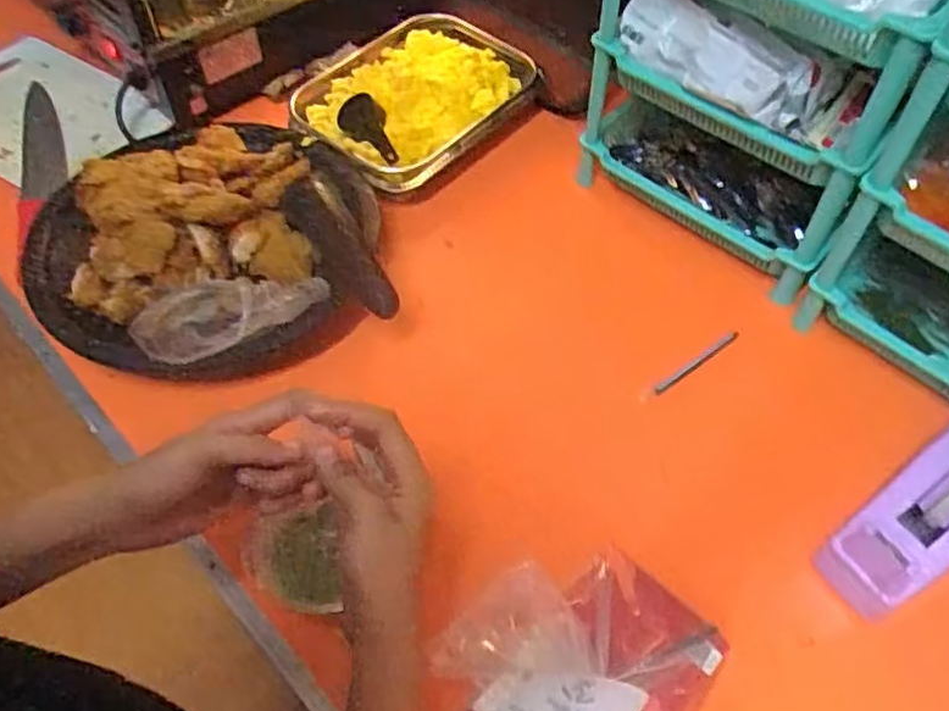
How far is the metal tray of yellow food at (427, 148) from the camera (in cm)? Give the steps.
Edge pixels: (289, 122), (539, 76)
True size: about 32.9 cm
Size in the image = sqrt((539 - 289)^2 + (122 - 76)^2) = 254 px
Focal length: about 750 px
Distance from the camera = focal length * true size / size in the image = 750 * 32.9 / 254 = 97.1 cm
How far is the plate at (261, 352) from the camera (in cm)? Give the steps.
Edge pixels: (21, 287), (395, 287)
True size: about 38.4 cm
Size in the image = 395 - 21 = 374 px
Distance from the camera = focal length * true size / size in the image = 750 * 38.4 / 374 = 77.0 cm
